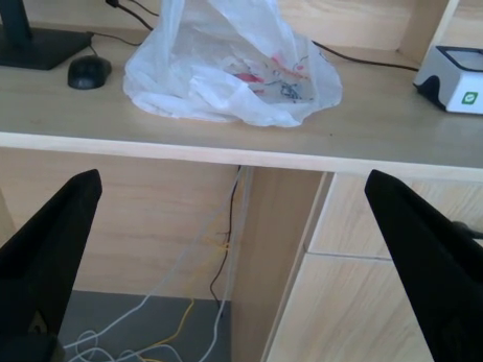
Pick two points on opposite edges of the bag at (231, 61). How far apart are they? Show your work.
Real size ≈ 29.3 cm
Edges: (131, 57), (331, 65)
Size in the image = √((331 - 131)² + (65 - 57)²) = 200 px
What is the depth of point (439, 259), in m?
0.090
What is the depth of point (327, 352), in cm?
61.5
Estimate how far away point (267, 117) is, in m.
0.358
